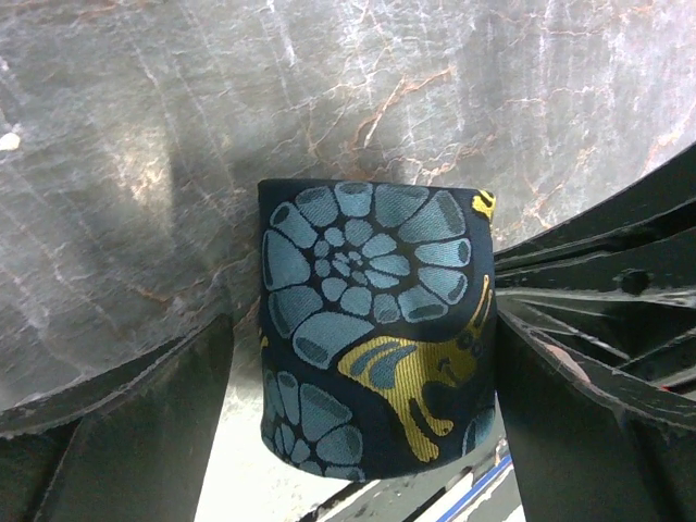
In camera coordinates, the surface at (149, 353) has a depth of 10.8 cm.
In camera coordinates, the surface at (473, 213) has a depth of 11.8 cm.
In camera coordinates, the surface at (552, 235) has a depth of 16.8 cm.
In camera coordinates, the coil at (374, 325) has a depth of 11.3 cm.
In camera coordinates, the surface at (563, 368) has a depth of 9.4 cm.
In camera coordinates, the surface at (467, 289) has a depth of 11.6 cm.
